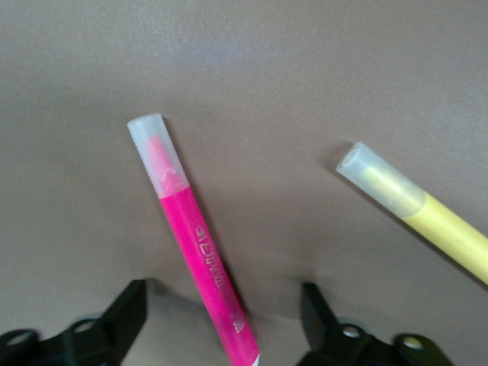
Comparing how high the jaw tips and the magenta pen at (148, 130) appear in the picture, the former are lower.
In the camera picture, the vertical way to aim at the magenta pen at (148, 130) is up.
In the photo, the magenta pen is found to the left of the gripper.
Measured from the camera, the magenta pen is 13.0 centimetres away.
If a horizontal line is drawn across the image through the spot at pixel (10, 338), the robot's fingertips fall above it.
